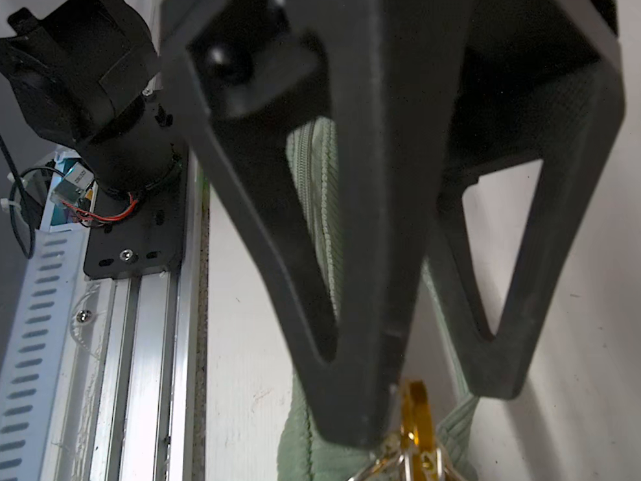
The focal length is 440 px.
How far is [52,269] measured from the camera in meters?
0.403

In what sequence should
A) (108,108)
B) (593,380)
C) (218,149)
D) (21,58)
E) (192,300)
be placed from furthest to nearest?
(192,300) → (108,108) → (21,58) → (593,380) → (218,149)

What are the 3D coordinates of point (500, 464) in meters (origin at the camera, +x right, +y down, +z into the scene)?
(0.116, 0.136, 0.256)

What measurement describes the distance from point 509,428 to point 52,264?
0.373 meters

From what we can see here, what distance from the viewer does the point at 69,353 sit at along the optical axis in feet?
1.177

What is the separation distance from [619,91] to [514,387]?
67 millimetres

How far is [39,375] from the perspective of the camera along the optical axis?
1.165 ft

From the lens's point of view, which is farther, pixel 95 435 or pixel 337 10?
pixel 95 435

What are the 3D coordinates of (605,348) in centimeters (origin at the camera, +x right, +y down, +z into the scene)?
(20.9, 7.3, 28.0)

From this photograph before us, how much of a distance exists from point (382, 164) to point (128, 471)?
317 millimetres

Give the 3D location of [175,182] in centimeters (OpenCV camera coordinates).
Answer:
(-11.8, -4.5, 42.1)

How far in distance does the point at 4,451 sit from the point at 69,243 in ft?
0.499

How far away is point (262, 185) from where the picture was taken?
0.088 meters

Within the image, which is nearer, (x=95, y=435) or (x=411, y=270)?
(x=411, y=270)

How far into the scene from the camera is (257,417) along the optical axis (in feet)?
1.014

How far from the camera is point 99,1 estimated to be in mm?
319

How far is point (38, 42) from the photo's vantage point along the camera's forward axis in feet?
0.977

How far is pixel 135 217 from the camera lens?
1.336 feet

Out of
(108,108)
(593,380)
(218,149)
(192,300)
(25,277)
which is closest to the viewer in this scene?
(218,149)

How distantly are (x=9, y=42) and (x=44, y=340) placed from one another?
0.614 ft

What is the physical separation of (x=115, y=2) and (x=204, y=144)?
0.933 feet

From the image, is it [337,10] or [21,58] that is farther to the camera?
[21,58]

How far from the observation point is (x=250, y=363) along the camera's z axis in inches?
13.02
